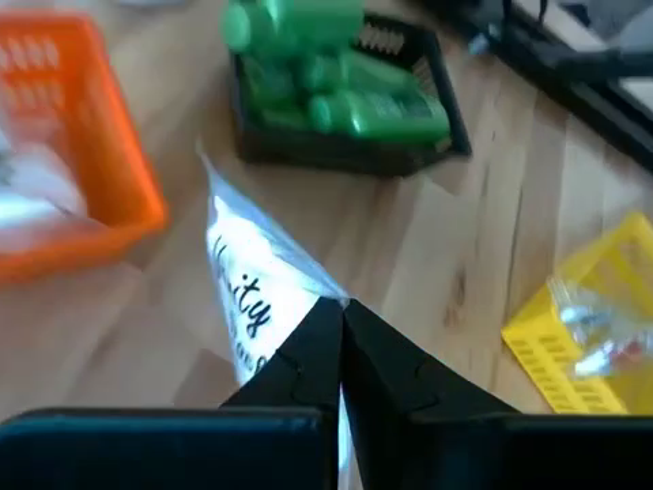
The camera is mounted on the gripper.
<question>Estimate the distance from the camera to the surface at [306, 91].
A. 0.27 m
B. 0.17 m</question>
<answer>A</answer>
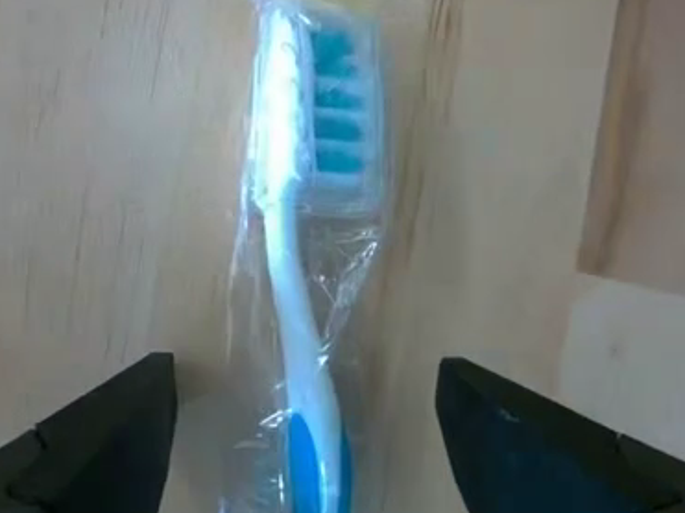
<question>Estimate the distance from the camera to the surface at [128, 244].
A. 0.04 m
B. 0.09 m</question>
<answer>B</answer>
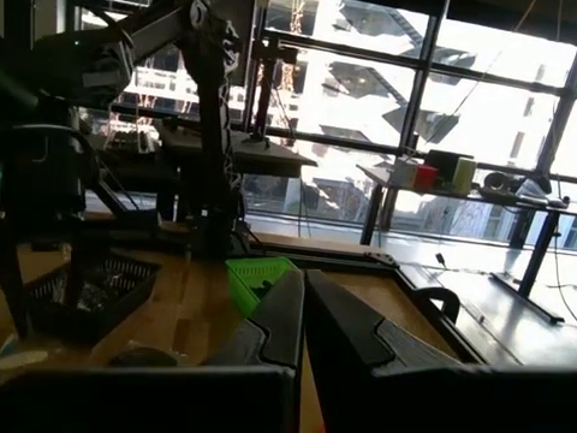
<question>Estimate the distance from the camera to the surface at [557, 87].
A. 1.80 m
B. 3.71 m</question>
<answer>B</answer>
